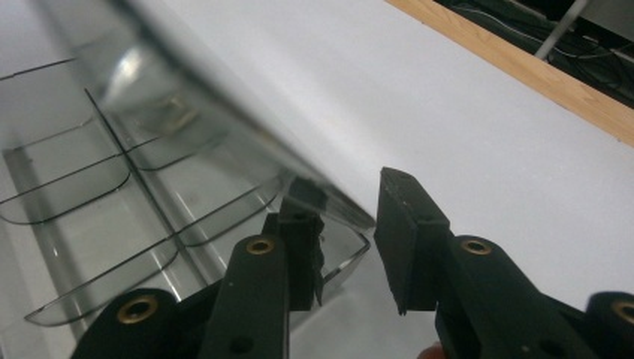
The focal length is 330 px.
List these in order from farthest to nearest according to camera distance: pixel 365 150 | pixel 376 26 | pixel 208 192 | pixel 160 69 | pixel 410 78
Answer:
1. pixel 376 26
2. pixel 410 78
3. pixel 160 69
4. pixel 365 150
5. pixel 208 192

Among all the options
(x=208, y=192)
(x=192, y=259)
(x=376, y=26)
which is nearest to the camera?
(x=192, y=259)

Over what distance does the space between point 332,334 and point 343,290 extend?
22 millimetres

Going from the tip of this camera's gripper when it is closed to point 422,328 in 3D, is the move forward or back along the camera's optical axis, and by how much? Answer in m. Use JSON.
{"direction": "forward", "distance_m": 0.049}

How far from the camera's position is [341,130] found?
0.232m

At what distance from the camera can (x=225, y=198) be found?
0.189 metres

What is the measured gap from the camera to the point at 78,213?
173 millimetres

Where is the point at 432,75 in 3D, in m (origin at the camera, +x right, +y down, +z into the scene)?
(0.101, -0.090, 0.283)

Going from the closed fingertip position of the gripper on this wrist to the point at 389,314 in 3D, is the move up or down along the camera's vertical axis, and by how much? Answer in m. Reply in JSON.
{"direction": "down", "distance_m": 0.062}

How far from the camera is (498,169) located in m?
0.229

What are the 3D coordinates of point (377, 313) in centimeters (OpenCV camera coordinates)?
(3.1, 6.7, 16.3)

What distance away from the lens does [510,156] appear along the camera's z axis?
0.238 metres

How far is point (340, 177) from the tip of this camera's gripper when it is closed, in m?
0.096

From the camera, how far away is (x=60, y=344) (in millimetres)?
140

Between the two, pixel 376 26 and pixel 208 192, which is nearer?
pixel 208 192

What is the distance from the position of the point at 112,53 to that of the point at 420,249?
277mm

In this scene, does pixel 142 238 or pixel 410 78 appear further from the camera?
pixel 410 78

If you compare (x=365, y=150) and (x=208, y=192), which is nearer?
(x=208, y=192)

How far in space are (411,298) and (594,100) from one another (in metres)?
0.372

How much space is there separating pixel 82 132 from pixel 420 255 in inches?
8.59

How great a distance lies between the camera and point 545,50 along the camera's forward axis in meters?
1.364

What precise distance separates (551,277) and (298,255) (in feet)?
0.598

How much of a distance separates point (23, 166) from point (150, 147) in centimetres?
6.7

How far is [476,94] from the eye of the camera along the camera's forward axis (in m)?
0.275

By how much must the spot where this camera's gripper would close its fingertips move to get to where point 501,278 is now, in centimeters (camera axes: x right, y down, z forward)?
(2.5, 1.2, -5.3)

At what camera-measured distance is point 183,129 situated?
214mm

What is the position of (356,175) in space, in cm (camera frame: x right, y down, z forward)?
(2.6, -0.2, 21.0)
